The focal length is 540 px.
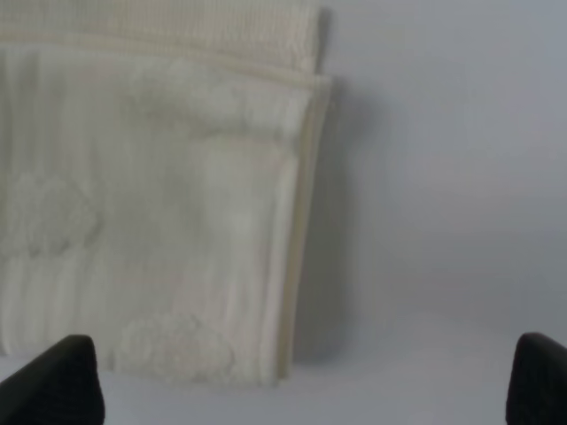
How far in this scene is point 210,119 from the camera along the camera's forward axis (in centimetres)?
19.4

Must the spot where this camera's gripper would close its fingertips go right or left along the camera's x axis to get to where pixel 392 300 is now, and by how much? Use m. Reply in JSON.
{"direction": "right", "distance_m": 0.038}

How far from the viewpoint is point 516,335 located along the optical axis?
0.669ft

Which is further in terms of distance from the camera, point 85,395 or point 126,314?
point 126,314

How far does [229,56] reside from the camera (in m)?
0.193

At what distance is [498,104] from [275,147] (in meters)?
0.079

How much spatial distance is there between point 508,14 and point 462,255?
8.5 cm

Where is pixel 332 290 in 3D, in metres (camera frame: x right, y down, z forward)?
(0.018, 0.029, 0.205)

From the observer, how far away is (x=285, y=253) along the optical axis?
19.7 centimetres

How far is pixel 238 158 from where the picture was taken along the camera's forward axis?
197 mm

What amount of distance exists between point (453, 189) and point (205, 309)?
101 millimetres

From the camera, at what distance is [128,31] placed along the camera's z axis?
19.5 cm

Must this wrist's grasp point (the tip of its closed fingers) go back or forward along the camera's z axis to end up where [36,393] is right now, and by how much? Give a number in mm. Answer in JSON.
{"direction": "back", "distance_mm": 28}

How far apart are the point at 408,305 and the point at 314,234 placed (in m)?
0.045

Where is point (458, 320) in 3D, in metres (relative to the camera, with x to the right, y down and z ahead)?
(0.065, 0.040, 0.204)

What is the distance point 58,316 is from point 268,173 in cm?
9.8

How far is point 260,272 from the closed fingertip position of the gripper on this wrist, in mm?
79

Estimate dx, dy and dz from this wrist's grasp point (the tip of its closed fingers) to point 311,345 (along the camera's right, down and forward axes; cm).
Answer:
(0.8, 2.1, 8.8)

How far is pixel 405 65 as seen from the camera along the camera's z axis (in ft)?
0.627

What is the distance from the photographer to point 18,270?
208mm

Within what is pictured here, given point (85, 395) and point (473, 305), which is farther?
point (473, 305)

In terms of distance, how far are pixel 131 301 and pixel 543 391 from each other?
14.6 centimetres

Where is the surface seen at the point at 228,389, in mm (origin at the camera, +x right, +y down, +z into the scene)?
(-22, 68, 211)

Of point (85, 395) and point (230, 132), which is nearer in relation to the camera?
point (85, 395)

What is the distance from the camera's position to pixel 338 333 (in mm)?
207
